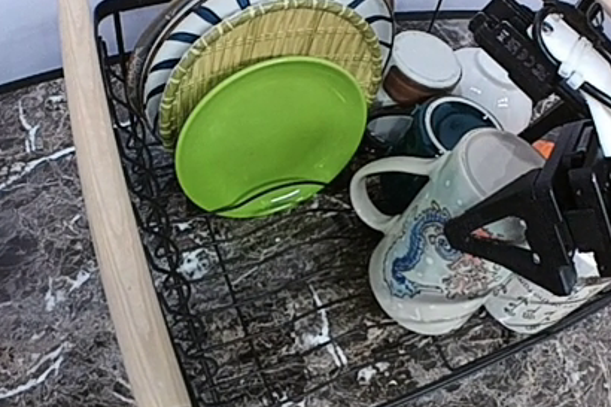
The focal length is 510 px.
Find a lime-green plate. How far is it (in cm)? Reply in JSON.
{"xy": [270, 136], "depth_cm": 37.7}
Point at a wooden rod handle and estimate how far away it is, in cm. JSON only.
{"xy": [157, 385], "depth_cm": 15.7}
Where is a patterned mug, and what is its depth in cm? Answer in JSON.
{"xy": [429, 285], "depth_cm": 32.7}
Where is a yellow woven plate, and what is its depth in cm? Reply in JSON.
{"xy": [316, 27], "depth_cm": 33.7}
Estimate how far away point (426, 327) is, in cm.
36.7
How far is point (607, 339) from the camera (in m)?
0.441
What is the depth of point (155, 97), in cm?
32.7
